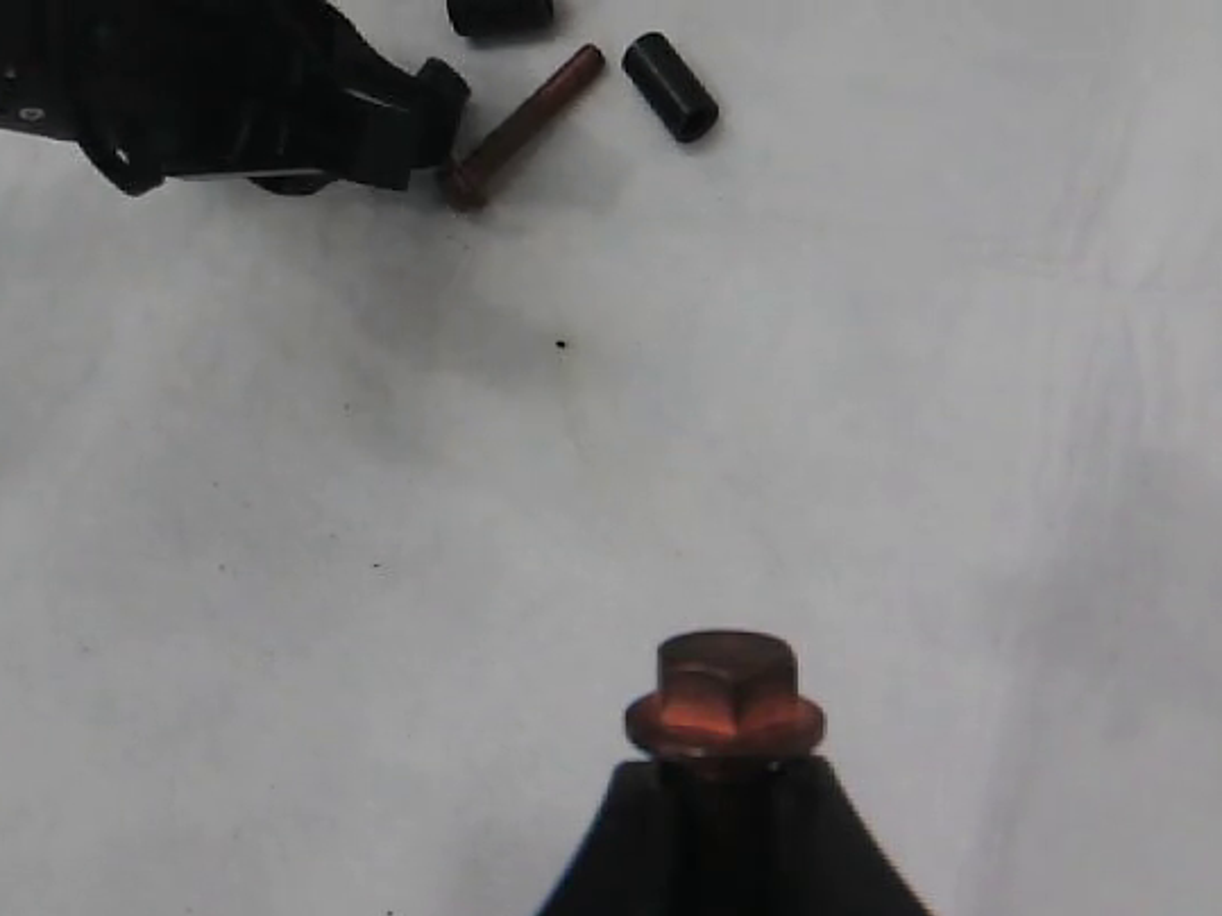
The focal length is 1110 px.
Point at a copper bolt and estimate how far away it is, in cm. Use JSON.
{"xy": [465, 182], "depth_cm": 39.4}
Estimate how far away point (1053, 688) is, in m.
0.34
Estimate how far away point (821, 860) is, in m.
0.09
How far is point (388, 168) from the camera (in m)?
0.33
